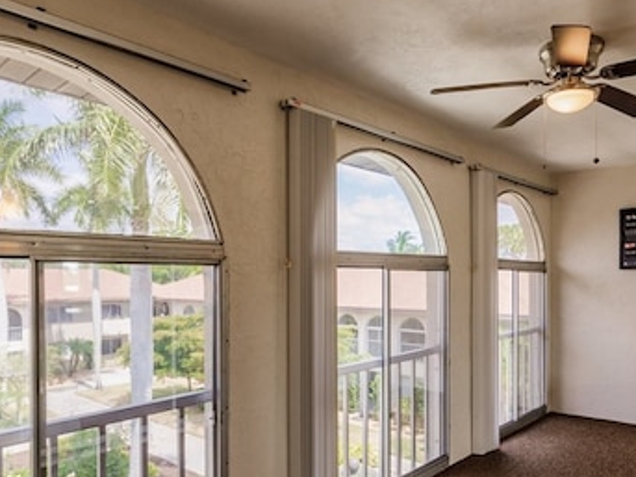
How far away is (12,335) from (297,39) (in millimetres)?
1755

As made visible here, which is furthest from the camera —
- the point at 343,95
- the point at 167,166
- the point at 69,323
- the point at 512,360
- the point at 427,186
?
the point at 512,360

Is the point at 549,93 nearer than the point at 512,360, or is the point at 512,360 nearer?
the point at 549,93

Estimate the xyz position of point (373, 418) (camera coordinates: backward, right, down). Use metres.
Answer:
(-3.50, 0.39, 1.24)

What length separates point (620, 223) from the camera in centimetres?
509

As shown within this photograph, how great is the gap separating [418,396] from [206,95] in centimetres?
257

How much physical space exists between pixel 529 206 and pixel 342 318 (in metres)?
2.87

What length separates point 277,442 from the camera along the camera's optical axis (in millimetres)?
2672

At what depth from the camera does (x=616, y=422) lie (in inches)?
195

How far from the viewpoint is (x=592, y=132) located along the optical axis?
4.01 m

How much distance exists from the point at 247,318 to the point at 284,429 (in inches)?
25.4

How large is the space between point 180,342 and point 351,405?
1456 millimetres

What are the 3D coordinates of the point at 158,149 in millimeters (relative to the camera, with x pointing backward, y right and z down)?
(-2412, -699, -383)

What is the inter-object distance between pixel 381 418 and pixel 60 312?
2.26 meters

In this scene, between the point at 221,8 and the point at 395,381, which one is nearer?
the point at 221,8

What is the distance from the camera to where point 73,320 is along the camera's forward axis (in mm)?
2080

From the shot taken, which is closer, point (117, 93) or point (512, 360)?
point (117, 93)

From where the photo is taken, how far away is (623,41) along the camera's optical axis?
248 centimetres

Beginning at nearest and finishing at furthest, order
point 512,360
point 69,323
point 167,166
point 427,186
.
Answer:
point 69,323 → point 167,166 → point 427,186 → point 512,360

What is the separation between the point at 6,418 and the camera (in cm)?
191

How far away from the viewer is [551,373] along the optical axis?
5403 mm

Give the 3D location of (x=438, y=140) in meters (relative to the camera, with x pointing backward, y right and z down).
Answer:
(-3.93, 0.90, -0.71)

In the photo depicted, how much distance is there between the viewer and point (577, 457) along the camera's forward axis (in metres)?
4.03
